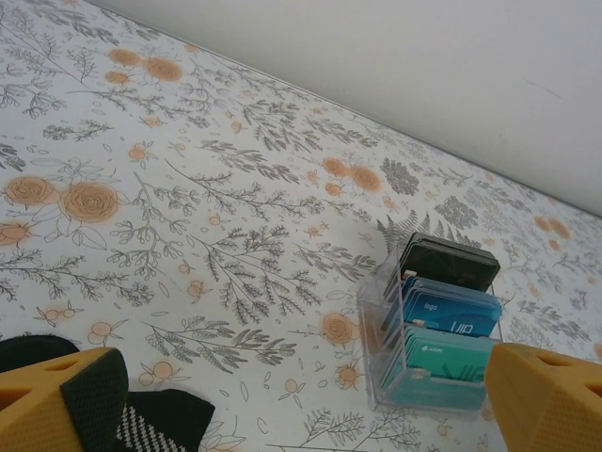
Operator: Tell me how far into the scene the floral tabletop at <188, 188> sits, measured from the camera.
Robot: 334 mm
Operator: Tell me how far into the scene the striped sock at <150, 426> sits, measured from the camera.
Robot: 208 mm
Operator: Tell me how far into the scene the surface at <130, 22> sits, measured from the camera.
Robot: 442 mm
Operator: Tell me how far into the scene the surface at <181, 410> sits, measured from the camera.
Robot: 220 mm
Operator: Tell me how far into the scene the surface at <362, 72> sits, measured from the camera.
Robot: 548 mm
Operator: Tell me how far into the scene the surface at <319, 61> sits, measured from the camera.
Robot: 539 mm
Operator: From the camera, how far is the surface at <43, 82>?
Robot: 337 mm
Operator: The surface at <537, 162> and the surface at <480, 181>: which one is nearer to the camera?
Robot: the surface at <480, 181>
